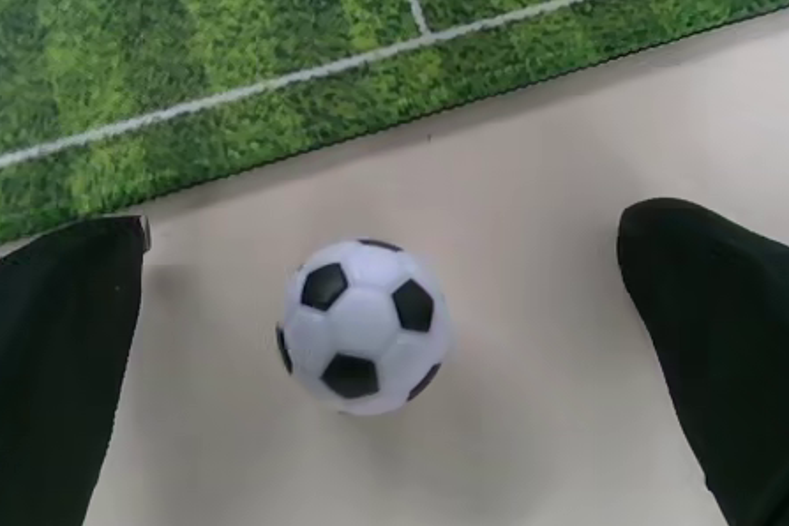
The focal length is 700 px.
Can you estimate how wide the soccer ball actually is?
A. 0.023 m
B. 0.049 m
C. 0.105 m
A

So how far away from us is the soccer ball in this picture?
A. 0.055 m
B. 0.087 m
B

